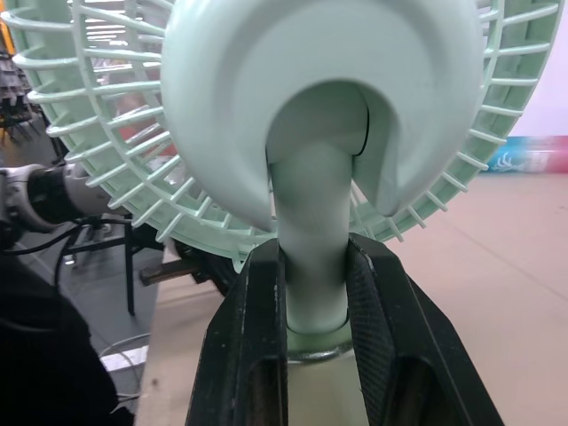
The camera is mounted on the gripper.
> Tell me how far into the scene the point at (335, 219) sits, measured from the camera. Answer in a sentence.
It's roughly 3.1 in from the lens.
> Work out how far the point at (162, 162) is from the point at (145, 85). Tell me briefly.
0.9 in or so.
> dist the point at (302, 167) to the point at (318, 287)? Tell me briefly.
1.5 in
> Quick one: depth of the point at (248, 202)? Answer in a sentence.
I'd say 2.4 in.
